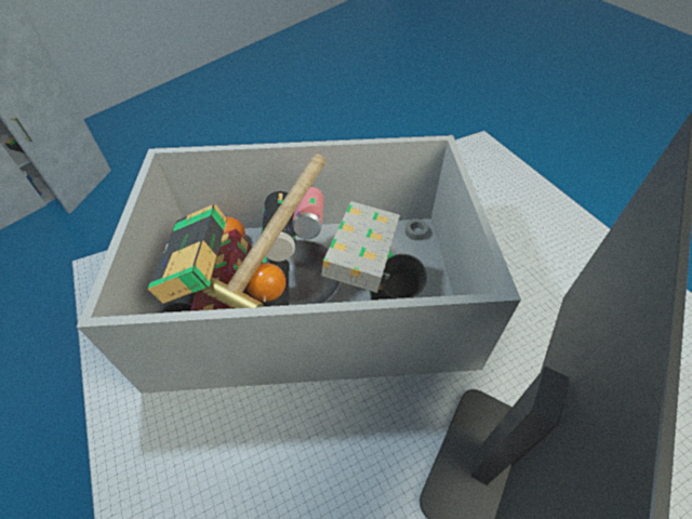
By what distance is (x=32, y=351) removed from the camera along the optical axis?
1712 millimetres

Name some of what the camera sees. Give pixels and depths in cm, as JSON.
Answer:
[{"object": "box", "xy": [360, 247], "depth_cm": 69.2}, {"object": "hammer", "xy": [264, 242], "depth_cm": 66.5}, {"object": "cup", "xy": [403, 277], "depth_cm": 79.5}]

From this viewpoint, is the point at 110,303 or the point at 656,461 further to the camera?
the point at 110,303

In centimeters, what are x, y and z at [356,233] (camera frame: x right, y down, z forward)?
(1.8, -4.6, 71.6)

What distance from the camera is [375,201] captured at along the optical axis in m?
0.93

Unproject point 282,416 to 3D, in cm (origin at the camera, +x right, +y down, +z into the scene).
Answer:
(-10.5, 26.2, 68.5)

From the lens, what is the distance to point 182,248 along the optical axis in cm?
66.9

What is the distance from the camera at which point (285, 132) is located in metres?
2.75

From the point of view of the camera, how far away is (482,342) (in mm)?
656

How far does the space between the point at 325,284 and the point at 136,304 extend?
1.141ft

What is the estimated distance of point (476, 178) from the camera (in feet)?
3.56

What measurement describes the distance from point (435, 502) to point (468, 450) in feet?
0.31

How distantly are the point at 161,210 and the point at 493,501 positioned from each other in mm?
762

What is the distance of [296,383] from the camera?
0.72m

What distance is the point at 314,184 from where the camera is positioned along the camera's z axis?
34.63 inches

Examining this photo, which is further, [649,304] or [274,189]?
[274,189]

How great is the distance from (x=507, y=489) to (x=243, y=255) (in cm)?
57.4

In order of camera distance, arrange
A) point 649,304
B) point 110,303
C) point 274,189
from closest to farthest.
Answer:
point 649,304, point 110,303, point 274,189
